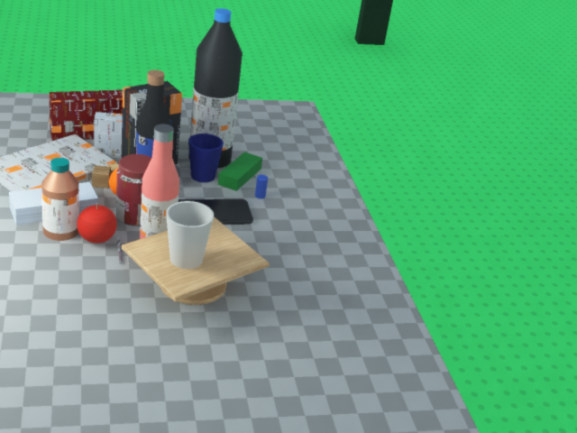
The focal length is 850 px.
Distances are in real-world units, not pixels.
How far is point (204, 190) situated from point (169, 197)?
0.267m

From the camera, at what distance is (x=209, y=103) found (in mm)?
1619

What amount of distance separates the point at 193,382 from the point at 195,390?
0.016 meters

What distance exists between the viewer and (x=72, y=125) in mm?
1702

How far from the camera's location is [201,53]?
5.186ft

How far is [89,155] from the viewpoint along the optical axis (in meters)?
1.640

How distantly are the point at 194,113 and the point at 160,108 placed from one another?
0.150 m

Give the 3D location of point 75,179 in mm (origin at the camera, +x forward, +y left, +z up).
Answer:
(1395, 355, 61)

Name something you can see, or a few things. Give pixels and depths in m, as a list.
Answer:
- box (108,133): 1.660 m
- cup (187,237): 1.258 m
- bottle (217,84): 1.597 m
- jar (131,188): 1.440 m

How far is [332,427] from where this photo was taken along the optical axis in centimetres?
114.7

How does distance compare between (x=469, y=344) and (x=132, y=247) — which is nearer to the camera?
(x=132, y=247)

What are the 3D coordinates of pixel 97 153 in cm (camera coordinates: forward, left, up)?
(165.0, 37.5, 12.3)

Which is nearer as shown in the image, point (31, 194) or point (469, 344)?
point (31, 194)

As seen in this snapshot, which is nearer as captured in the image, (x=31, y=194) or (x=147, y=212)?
(x=147, y=212)

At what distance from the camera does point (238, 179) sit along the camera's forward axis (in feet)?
5.323

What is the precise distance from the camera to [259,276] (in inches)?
55.57

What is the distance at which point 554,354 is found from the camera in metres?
2.422

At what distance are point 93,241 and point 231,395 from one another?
1.315 ft
